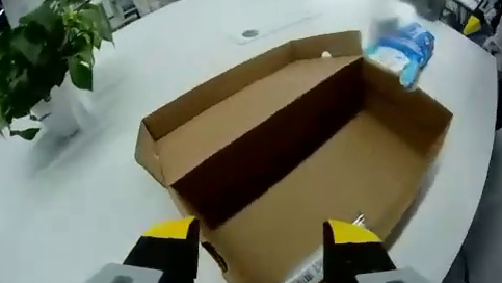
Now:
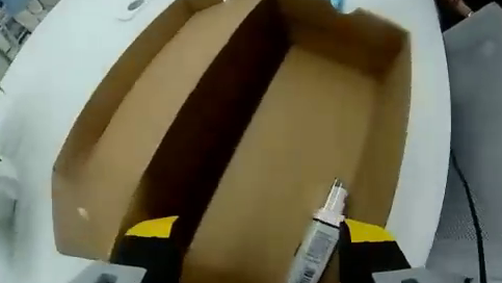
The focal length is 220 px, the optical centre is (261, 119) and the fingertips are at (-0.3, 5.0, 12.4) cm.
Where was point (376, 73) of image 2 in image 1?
[421, 148]
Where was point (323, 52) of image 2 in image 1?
[385, 121]
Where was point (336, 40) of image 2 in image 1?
[397, 112]
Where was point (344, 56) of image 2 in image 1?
[400, 128]
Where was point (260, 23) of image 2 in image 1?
[339, 83]
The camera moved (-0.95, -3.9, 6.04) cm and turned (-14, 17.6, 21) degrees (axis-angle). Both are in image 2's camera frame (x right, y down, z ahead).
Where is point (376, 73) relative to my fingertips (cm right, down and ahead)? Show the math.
In image 1: (421, 148)
Lens distortion: too large to triangulate
Estimated depth ≈ 24.8 cm
Right of the camera ≈ 14.7 cm
Down from the camera ≈ -5.9 cm
From the fingertips = (right, down, depth) - fingertips = (14.7, -5.9, 24.8) - (-0.3, 5.0, 12.4) = (15.0, -10.9, 12.4) cm
Would closing now pinch that exact spot? no
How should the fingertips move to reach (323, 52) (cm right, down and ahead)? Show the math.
In image 1: (385, 121)
Lens distortion: too large to triangulate
Estimated depth ≈ 26.3 cm
Right of the camera ≈ 7.9 cm
Down from the camera ≈ -8.6 cm
From the fingertips = (right, down, depth) - fingertips = (7.9, -8.6, 26.3) - (-0.3, 5.0, 12.4) = (8.2, -13.6, 13.9) cm
Would closing now pinch that exact spot? no
